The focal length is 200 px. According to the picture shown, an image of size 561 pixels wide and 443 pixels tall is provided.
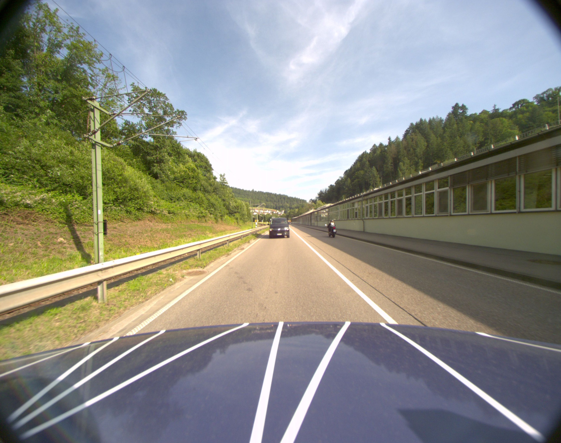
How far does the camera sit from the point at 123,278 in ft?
12.7

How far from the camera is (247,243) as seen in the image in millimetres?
14996

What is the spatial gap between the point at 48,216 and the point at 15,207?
4.85ft

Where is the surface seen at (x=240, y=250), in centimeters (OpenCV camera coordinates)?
(-250, 162, 1206)

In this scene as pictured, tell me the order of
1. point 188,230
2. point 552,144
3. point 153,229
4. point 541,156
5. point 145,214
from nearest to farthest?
point 552,144, point 541,156, point 153,229, point 145,214, point 188,230

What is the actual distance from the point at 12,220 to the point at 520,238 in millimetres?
23695

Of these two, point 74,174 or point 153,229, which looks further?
point 153,229

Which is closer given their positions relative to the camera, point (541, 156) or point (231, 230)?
point (541, 156)

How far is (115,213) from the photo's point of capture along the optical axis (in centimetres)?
1710

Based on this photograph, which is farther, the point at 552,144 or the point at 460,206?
the point at 460,206

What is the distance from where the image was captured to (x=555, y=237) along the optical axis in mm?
6471

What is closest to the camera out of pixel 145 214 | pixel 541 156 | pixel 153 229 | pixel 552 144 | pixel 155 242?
pixel 552 144

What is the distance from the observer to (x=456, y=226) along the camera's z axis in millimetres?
10185

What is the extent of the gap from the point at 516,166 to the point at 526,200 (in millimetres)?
1349

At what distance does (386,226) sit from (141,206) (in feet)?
76.5

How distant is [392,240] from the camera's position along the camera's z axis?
13.4m

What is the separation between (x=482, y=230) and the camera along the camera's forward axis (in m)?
8.85

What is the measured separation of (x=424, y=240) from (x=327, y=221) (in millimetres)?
27523

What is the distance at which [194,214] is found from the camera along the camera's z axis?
3251 centimetres

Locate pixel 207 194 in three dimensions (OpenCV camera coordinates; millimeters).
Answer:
(-16637, -6530, 43919)

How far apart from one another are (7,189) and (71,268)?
25.0 feet

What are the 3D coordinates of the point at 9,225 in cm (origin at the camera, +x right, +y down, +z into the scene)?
(-1455, 9, 1053)

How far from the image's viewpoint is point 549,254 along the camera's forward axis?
6.63 metres
